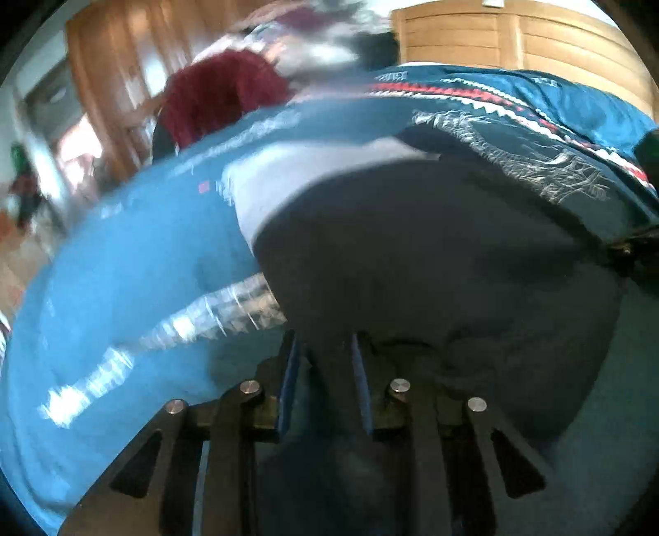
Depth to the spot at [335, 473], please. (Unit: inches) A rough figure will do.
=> 3in.
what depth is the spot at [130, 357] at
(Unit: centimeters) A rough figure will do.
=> 15cm.
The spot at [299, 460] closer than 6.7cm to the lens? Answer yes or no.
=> No.
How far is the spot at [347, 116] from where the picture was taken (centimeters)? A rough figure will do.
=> 48cm.
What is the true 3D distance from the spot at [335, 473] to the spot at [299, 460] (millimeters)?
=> 19mm.
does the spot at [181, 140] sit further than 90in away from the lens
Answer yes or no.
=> No.
